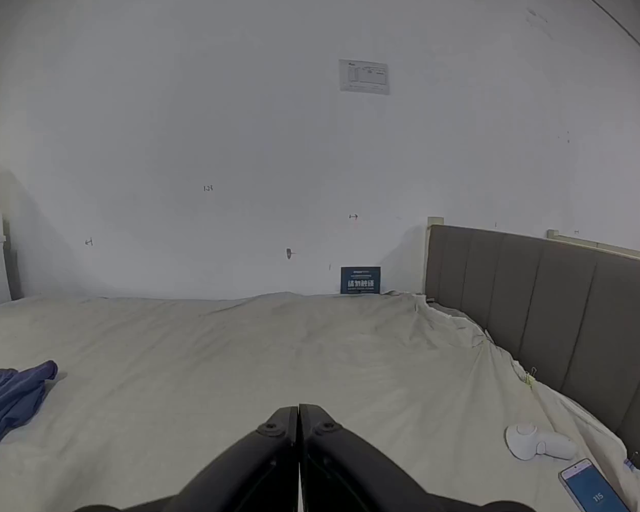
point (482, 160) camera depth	1.236 m
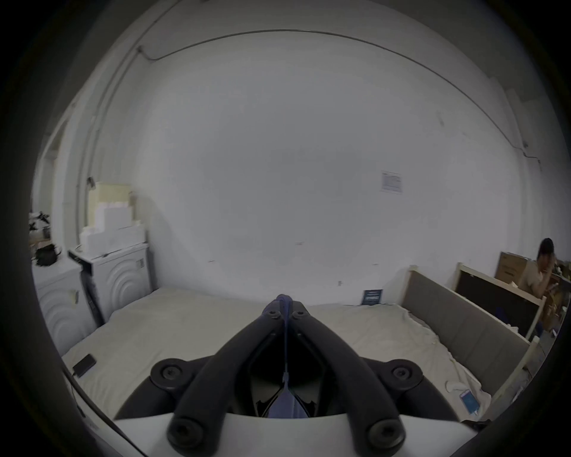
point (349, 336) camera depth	0.790 m
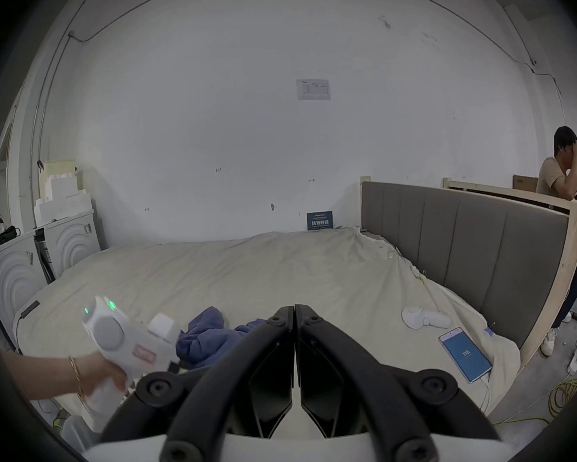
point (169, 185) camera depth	1.189 m
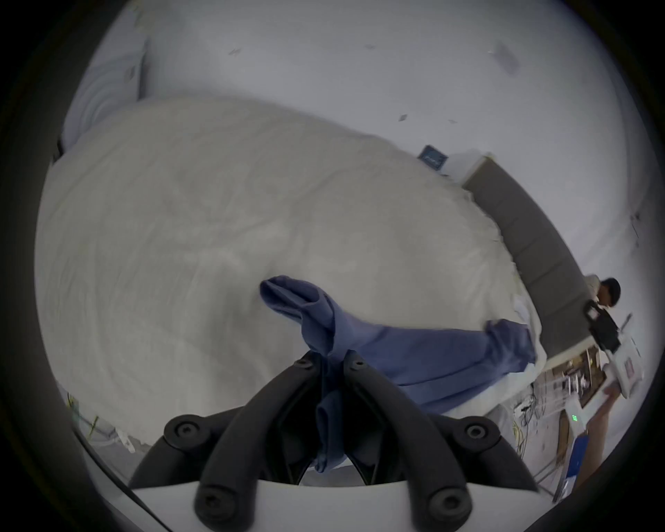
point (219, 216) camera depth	0.277 m
